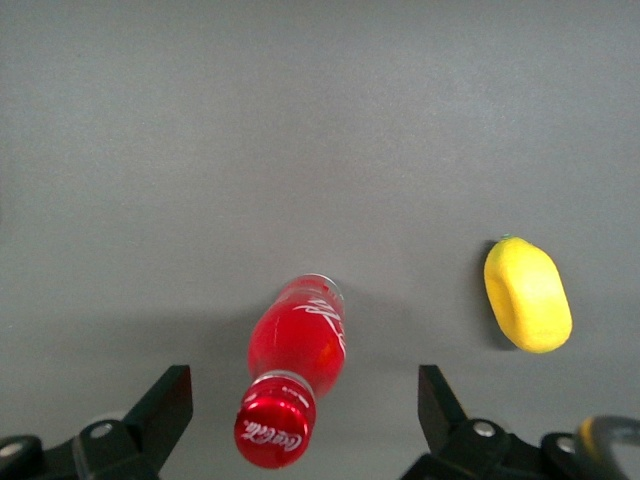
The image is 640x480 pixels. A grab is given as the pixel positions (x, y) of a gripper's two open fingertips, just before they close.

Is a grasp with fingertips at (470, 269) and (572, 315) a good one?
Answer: Yes

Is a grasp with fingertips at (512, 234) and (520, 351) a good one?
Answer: Yes

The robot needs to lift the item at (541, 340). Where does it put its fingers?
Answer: [[508, 350], [543, 240]]

